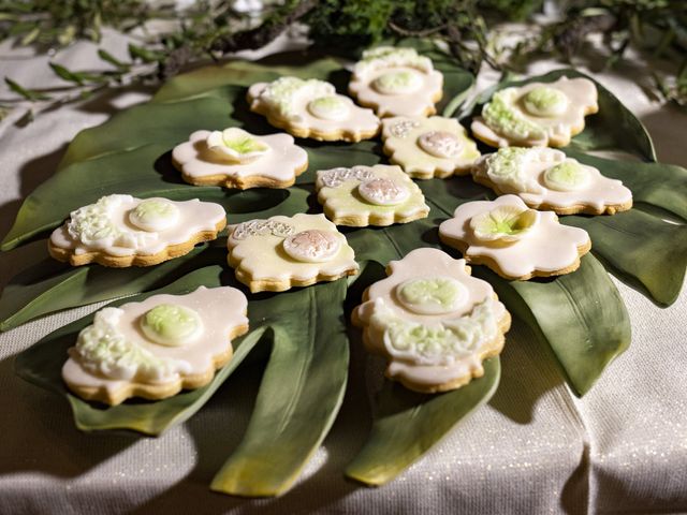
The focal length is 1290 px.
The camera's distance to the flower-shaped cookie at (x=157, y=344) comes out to 54.7 centimetres.
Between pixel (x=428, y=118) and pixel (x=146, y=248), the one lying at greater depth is pixel (x=428, y=118).
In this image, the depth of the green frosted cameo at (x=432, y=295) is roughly 56.6 centimetres.
